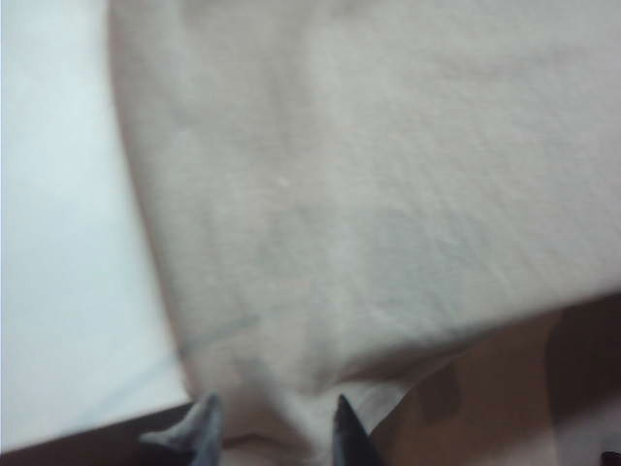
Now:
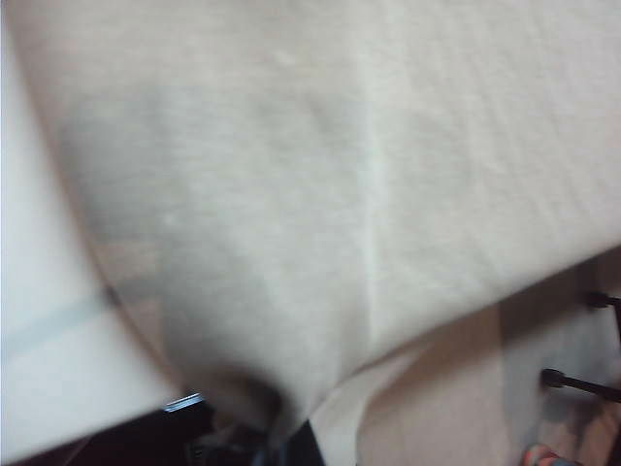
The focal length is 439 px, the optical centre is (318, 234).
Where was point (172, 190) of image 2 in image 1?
[219, 260]
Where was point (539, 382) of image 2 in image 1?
[600, 465]
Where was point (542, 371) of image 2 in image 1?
[603, 454]
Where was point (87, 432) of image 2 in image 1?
[165, 405]
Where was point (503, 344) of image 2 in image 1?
[554, 421]
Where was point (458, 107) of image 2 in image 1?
[416, 200]
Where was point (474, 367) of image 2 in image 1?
[526, 448]
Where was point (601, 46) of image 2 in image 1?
[544, 145]
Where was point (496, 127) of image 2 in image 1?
[448, 212]
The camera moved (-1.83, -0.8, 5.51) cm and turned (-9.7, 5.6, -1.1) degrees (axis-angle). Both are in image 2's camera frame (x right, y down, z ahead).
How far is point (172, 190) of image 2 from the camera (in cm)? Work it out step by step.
Match in image 1: (219, 260)
Lens distortion: small
Without the rotation = (219, 260) rotated by (9.7, -5.6, 1.1) degrees = (172, 183)
Disparity in y = 183 - 190 = -7 px, too small to triangulate
Depth ≈ 8.8 cm
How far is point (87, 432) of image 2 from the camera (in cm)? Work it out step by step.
Match in image 1: (165, 405)
Lens distortion: small
Without the rotation = (165, 405) rotated by (9.7, -5.6, 1.1) degrees = (121, 326)
Disparity in y = 326 - 432 = -106 px
Pixels from centre = 326 - 234 = 92 px
Depth = (focal length × move down - pixels from centre × move ahead) / disparity = (439 × (-0.8) - 92 × 5.51) / (-106) = (-351.2 - 506.92) / (-106) = -858.12 / (-106) = 8.1 cm
